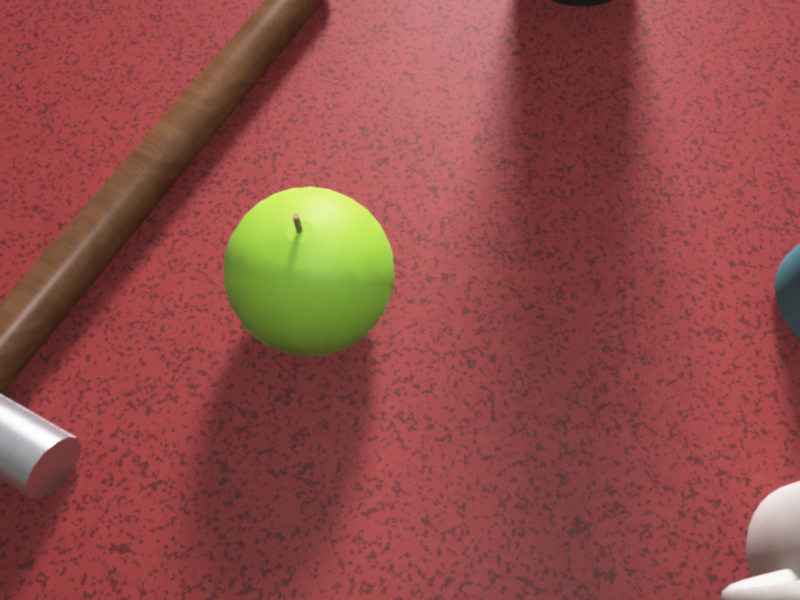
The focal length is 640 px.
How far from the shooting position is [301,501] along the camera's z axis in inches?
10.37

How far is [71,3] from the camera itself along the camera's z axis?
1.291 ft

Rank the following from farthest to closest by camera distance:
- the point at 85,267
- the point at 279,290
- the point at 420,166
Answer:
the point at 420,166 → the point at 85,267 → the point at 279,290

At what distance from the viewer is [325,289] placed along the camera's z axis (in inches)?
9.46

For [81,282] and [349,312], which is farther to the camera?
[81,282]

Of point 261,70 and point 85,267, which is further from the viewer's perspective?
point 261,70

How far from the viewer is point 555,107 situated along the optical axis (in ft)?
1.170

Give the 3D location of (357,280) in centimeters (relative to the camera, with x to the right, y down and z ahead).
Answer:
(-1.6, -0.7, 24.6)

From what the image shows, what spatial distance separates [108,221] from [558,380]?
218 millimetres

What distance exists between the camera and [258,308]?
24.5cm

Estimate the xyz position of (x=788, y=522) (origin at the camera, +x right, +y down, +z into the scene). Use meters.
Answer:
(0.140, 0.080, 0.231)

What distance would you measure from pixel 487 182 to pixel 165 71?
0.197 meters

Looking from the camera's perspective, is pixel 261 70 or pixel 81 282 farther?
pixel 261 70

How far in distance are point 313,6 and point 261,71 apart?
56 mm

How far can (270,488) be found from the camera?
0.872 ft

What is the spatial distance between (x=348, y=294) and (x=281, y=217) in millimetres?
40

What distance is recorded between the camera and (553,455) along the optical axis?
272 mm

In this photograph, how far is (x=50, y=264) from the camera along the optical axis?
0.930 feet

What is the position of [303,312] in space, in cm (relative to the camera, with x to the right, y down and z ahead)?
(-3.6, 0.5, 24.2)

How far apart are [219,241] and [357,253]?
10.4cm

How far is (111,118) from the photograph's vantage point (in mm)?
353

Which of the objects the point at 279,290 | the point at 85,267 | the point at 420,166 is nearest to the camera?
the point at 279,290

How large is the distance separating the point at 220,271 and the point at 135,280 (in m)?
0.041
